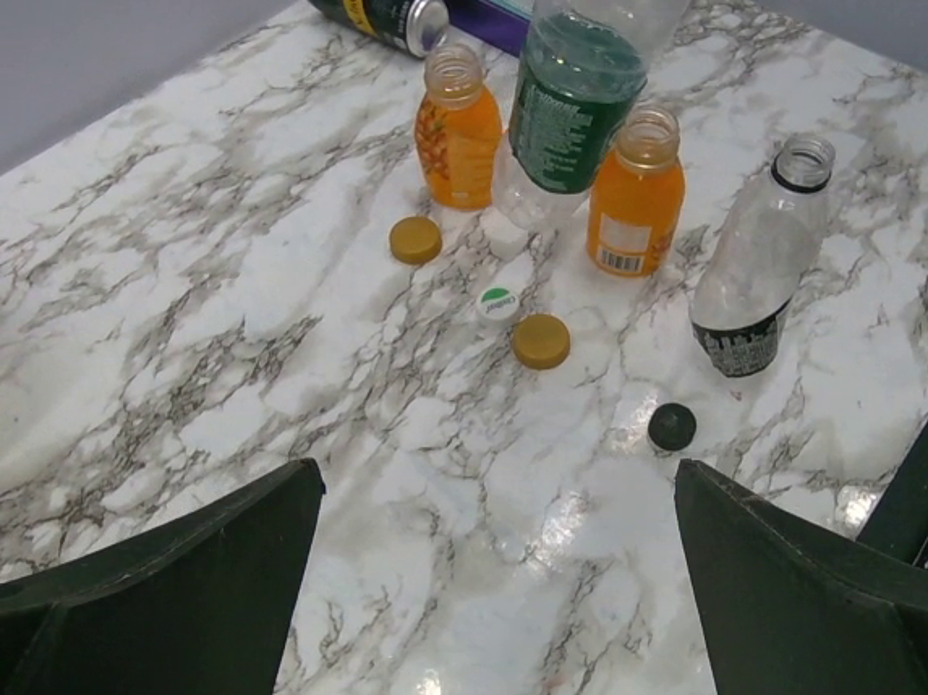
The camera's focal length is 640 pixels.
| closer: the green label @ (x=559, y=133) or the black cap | green label |
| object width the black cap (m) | 0.03 |
